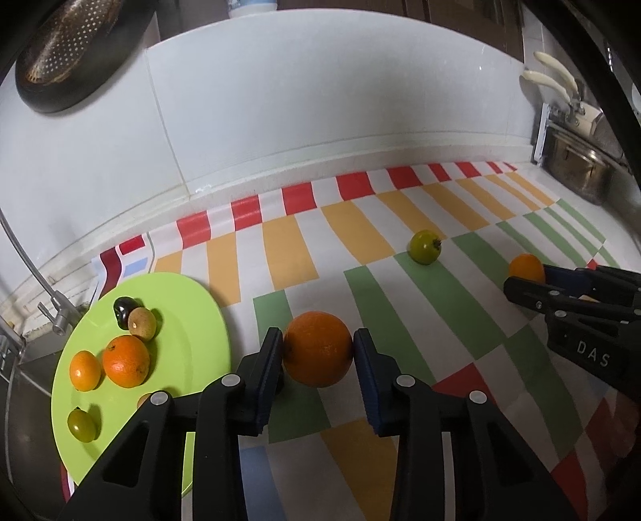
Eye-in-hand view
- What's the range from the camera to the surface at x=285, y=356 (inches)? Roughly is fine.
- roughly 4 in
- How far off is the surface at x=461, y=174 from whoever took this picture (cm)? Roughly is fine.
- roughly 32 cm
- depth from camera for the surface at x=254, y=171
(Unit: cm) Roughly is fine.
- roughly 28 cm
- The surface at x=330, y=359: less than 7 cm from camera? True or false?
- false
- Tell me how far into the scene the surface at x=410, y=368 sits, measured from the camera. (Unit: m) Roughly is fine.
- roughly 0.14 m
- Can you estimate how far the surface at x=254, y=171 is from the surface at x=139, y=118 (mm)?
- roughly 165 mm
